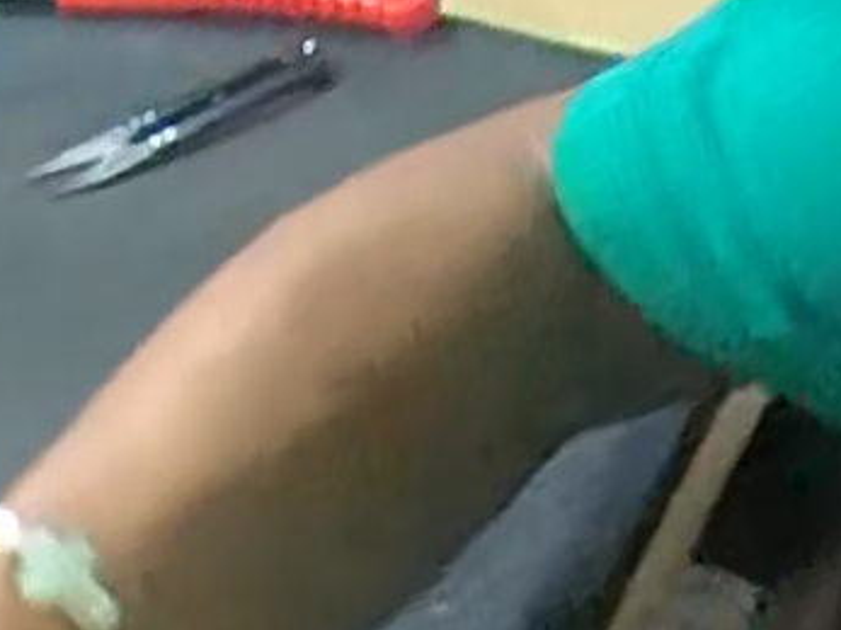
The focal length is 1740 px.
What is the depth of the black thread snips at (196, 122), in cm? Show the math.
Opposite edges: (32, 182), (322, 50)
Physical span: about 9.8 cm
Apparent span = sqrt((322 - 32)^2 + (182 - 50)^2) = 319 px
Distance from the camera = focal length * physical span / apparent span = 1740 * 9.8 / 319 = 53.5 cm
